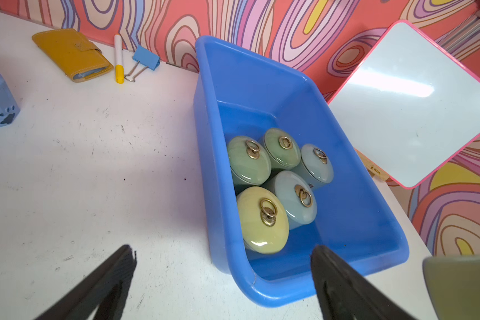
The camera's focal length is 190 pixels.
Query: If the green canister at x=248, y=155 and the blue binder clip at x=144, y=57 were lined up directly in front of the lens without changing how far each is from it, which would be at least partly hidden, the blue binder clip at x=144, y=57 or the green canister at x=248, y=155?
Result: The blue binder clip
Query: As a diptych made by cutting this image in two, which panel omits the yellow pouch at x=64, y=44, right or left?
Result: Right
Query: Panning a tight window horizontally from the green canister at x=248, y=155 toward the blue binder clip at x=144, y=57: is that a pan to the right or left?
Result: Left
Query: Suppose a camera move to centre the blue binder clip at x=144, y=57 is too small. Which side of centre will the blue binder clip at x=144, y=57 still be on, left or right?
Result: Left
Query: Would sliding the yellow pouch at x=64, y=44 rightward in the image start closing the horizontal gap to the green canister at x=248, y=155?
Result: Yes
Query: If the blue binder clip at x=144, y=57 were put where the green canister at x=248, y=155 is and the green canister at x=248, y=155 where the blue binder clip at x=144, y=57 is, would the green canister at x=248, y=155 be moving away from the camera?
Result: Yes
